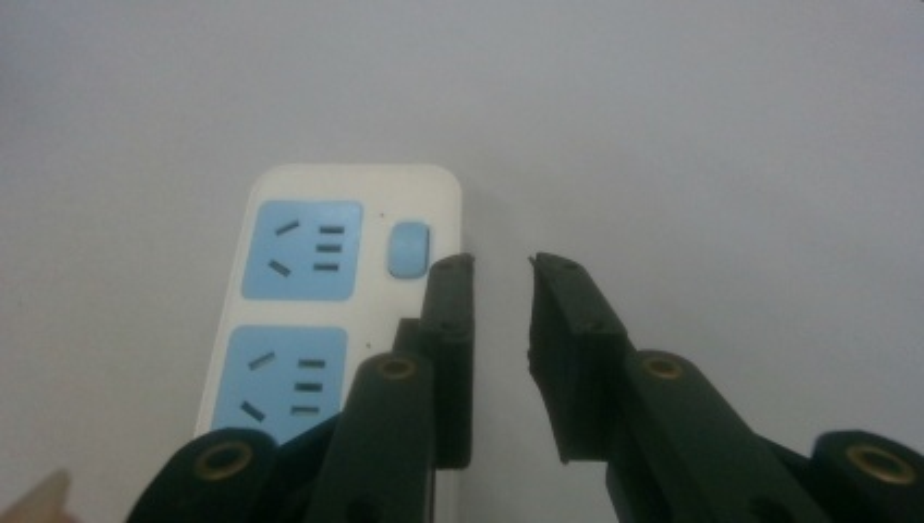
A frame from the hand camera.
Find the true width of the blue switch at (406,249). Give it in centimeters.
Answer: 1.2 centimetres.
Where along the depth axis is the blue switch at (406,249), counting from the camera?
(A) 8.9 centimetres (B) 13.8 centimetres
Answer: B
